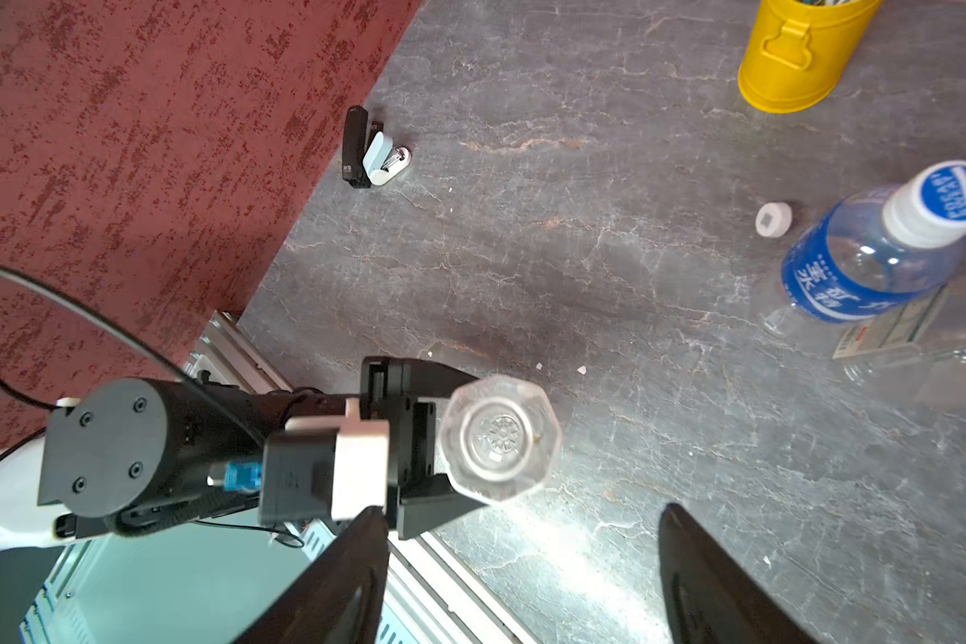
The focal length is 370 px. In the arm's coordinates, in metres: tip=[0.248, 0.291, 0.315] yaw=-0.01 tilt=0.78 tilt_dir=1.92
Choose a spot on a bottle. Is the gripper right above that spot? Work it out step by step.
Bottle: at (882, 251)
Where the gripper would land: (619, 450)
Error right in the picture ≈ 0.154 m
Error up in the picture ≈ 0.106 m
Picture right, in the arm's axes = (cos(yaw), sin(yaw)) = (cos(-0.01), sin(-0.01)) = (1.000, -0.010)
Picture up, in the arm's axes = (-sin(yaw), cos(yaw)) = (0.010, 1.000)
Move = error right × picture right + error up × picture up = 0.154 × (1.000, -0.010) + 0.106 × (0.010, 1.000) = (0.155, 0.104) m
Target = tip + move = (0.248, 0.291) + (0.155, 0.104) = (0.403, 0.395) m
Distance to move = √(0.155² + 0.104²) = 0.187 m
Lined up (within 0.02 m)? 0.187 ≥ 0.02, so no
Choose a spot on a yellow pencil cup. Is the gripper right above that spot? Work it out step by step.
Yellow pencil cup: at (805, 37)
Where the gripper would land: (619, 450)
Error right in the picture ≈ 0.177 m
Error up in the picture ≈ 0.311 m
Picture right, in the arm's axes = (cos(yaw), sin(yaw)) = (cos(-0.01), sin(-0.01)) = (1.000, -0.010)
Picture up, in the arm's axes = (-sin(yaw), cos(yaw)) = (0.010, 1.000)
Move = error right × picture right + error up × picture up = 0.177 × (1.000, -0.010) + 0.311 × (0.010, 1.000) = (0.180, 0.309) m
Target = tip + move = (0.248, 0.291) + (0.180, 0.309) = (0.428, 0.600) m
Distance to move = √(0.180² + 0.309²) = 0.358 m
Lined up (within 0.02 m)? 0.358 ≥ 0.02, so no
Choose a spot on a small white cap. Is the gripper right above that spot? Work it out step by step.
Small white cap: at (776, 213)
Where the gripper would land: (619, 450)
Error right in the picture ≈ 0.167 m
Error up in the picture ≈ 0.215 m
Picture right, in the arm's axes = (cos(yaw), sin(yaw)) = (cos(-0.01), sin(-0.01)) = (1.000, -0.010)
Picture up, in the arm's axes = (-sin(yaw), cos(yaw)) = (0.010, 1.000)
Move = error right × picture right + error up × picture up = 0.167 × (1.000, -0.010) + 0.215 × (0.010, 1.000) = (0.169, 0.213) m
Target = tip + move = (0.248, 0.291) + (0.169, 0.213) = (0.417, 0.504) m
Distance to move = √(0.169² + 0.213²) = 0.272 m
Lined up (within 0.02 m)? 0.272 ≥ 0.02, so no
